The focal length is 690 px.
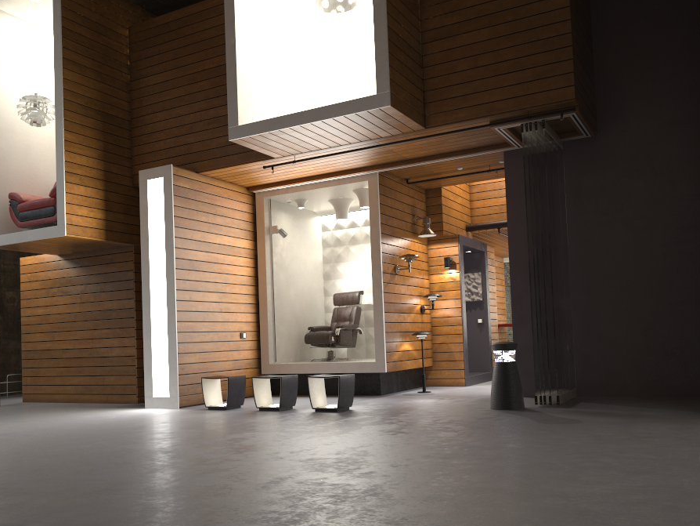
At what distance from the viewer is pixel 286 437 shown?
5.55 meters

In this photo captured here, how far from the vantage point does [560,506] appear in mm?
3038

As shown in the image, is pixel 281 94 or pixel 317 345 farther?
pixel 317 345

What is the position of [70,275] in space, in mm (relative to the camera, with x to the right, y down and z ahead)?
(-4171, 188, 10312)

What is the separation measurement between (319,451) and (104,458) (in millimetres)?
1539

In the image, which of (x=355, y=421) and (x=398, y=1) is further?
(x=398, y=1)

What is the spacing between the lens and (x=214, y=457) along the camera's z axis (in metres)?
4.71

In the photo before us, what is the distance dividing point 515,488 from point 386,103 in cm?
450

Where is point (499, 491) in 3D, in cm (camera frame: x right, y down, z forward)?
(74, 112, 337)

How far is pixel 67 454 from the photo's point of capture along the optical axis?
201 inches

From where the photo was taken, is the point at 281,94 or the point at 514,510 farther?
the point at 281,94

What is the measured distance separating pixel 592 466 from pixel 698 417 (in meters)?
2.54

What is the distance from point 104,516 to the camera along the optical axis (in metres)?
3.13

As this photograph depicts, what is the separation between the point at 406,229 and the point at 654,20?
159 inches

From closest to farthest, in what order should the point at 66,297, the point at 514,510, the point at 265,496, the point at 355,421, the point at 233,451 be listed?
1. the point at 514,510
2. the point at 265,496
3. the point at 233,451
4. the point at 355,421
5. the point at 66,297

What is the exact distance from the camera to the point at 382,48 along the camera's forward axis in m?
7.05

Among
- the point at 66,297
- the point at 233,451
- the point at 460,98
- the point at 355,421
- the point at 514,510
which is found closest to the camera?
the point at 514,510

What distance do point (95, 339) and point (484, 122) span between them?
20.5 feet

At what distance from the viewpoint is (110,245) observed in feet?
31.9

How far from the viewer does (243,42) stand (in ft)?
26.5

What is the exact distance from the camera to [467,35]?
7634 millimetres

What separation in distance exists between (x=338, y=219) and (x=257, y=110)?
2857 mm

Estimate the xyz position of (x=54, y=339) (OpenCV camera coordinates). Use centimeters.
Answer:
(-448, 115, 1039)
